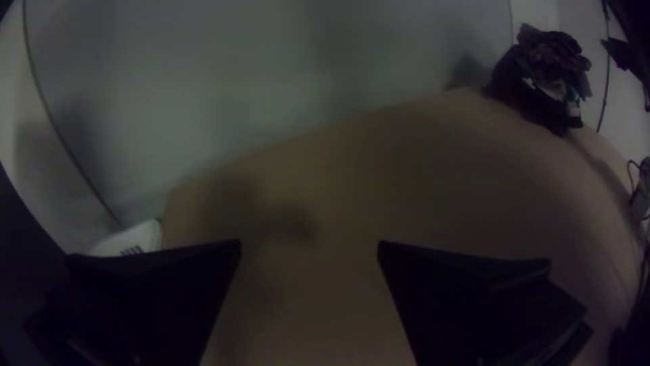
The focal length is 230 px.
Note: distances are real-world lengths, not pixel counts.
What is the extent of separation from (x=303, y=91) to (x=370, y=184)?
35.3 cm

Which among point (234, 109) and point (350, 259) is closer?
point (350, 259)

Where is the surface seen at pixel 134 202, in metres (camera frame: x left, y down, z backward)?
(0.588, 0.050, -0.629)

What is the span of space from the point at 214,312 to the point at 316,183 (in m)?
0.329

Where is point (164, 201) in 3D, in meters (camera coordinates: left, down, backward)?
(0.475, 0.046, -0.664)

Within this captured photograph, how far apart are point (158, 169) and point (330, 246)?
0.580m

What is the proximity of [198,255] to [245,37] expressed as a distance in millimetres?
551

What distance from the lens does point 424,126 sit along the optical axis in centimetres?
45.4

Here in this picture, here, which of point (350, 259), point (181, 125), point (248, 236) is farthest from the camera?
point (181, 125)

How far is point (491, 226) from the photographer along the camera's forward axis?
24.4cm

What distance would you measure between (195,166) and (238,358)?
0.554 meters

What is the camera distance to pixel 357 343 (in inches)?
7.77

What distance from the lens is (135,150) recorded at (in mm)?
536

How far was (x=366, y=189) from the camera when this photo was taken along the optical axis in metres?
0.359

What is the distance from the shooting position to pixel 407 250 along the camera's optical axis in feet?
0.256

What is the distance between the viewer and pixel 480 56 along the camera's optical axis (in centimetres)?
64.1

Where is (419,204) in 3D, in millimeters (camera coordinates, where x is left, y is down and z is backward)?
(-159, 24, -309)

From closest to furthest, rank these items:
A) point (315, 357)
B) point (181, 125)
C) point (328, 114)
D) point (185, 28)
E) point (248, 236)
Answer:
point (315, 357) → point (248, 236) → point (185, 28) → point (181, 125) → point (328, 114)

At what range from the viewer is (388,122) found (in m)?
0.500

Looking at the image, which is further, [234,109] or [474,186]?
[234,109]

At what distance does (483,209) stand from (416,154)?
16.4 centimetres

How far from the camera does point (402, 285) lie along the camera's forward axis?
0.265 ft

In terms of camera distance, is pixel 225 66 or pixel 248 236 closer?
pixel 248 236
